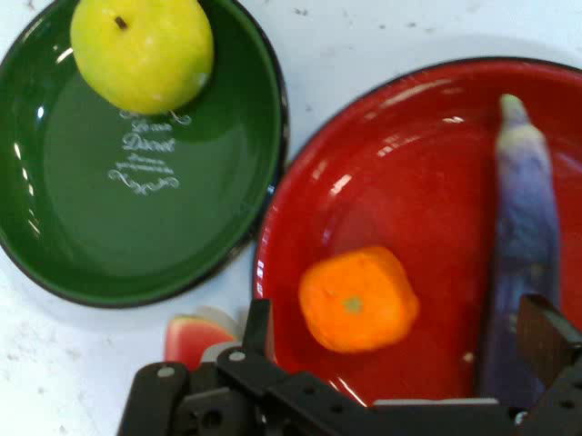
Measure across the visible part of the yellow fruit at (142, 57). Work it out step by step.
True span ~ 8.3 cm
Edge pixels: (74, 57), (214, 57)
Span in the image = 214 - 74 = 140 px
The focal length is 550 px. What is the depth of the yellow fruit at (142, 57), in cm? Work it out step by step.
Depth = focal length * true span / span in the image = 550 * 8.3 / 140 = 32.6 cm
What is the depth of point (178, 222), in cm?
36.9
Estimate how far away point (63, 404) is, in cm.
38.2
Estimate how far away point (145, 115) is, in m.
0.38
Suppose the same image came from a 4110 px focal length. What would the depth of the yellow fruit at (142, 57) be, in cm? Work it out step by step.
Depth = focal length * true span / span in the image = 4110 * 8.3 / 140 = 243.7 cm
